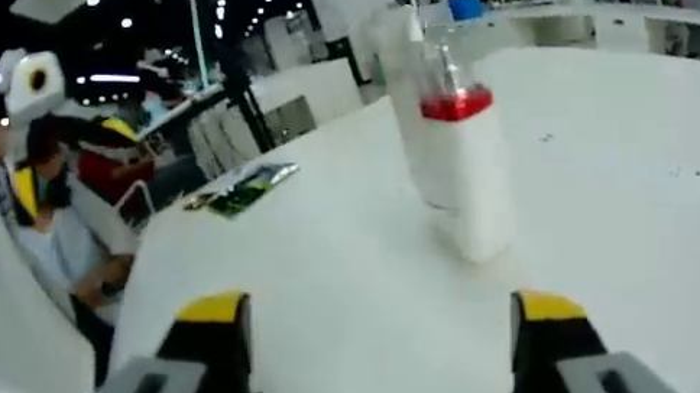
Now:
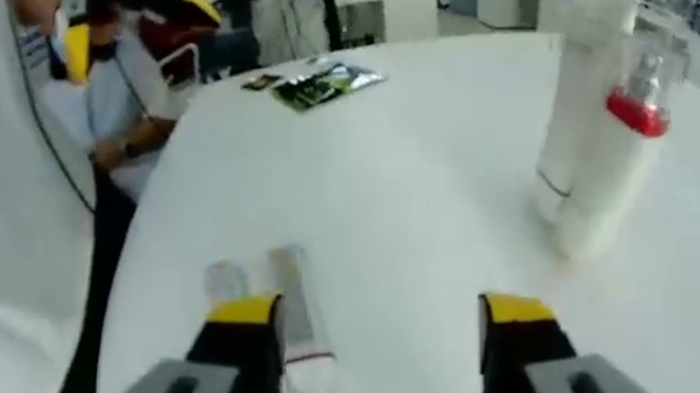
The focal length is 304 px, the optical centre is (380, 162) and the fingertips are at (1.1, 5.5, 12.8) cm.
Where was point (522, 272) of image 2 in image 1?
[441, 292]
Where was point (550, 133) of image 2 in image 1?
[410, 161]
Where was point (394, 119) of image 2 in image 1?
[313, 200]
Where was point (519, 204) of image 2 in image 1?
[424, 234]
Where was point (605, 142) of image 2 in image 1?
[439, 145]
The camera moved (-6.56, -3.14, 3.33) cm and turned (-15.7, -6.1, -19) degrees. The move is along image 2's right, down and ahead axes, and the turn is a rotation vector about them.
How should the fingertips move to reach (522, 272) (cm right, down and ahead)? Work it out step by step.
In image 1: (441, 292)
Lens distortion: too large to triangulate
Estimated depth ≈ 18.6 cm
Right of the camera ≈ 10.0 cm
Down from the camera ≈ 7.7 cm
Offset = (right, down, depth) - fingertips = (10.0, 7.7, 18.6) - (1.1, 5.5, 12.8) = (8.9, 2.2, 5.8) cm
Would the fingertips close on that exact spot? no
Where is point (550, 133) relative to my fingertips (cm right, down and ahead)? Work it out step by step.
In image 1: (410, 161)
Lens distortion: too large to triangulate
Estimated depth ≈ 20.1 cm
Right of the camera ≈ 12.7 cm
Down from the camera ≈ -2.2 cm
Offset = (right, down, depth) - fingertips = (12.7, -2.2, 20.1) - (1.1, 5.5, 12.8) = (11.6, -7.7, 7.3) cm
Would the fingertips close on that exact spot? no
